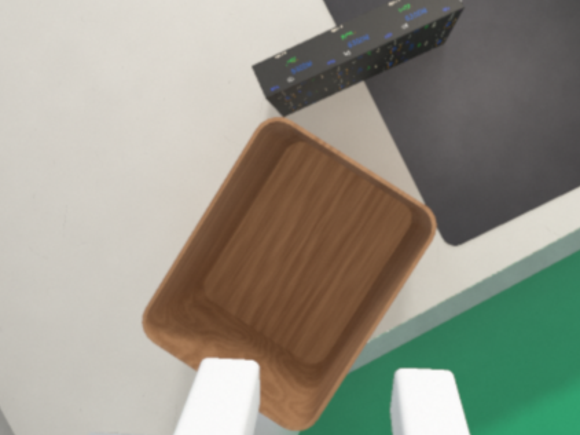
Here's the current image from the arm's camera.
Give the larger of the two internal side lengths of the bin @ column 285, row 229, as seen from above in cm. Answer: 22.6
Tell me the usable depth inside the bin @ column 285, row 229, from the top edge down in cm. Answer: 17.3
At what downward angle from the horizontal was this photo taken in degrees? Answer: 82
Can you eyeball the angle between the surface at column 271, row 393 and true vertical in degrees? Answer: 0
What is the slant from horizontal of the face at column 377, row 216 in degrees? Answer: 0
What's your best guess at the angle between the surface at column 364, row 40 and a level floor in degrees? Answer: 0
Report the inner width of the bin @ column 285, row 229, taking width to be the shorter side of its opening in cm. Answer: 17.5
